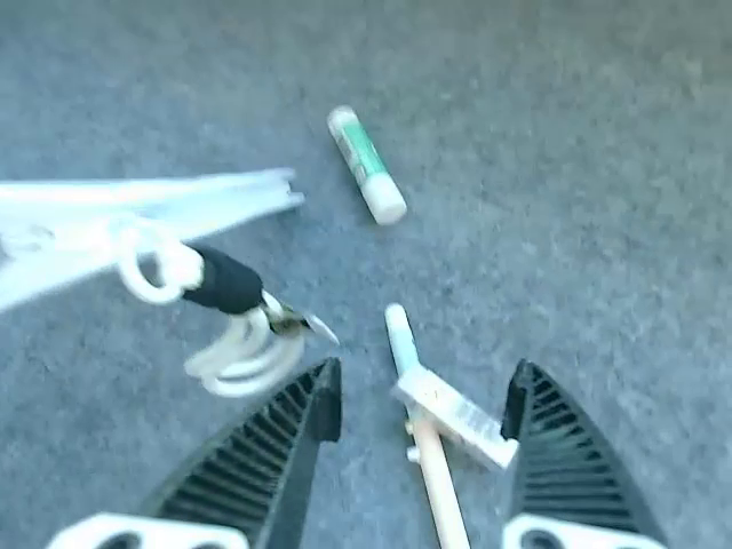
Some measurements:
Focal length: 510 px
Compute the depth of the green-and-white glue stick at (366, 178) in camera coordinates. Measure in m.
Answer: 0.298 metres
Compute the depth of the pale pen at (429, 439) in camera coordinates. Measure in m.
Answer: 0.238 metres
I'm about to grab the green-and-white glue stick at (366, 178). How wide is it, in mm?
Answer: 19 millimetres
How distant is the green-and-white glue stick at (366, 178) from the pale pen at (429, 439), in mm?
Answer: 148 millimetres
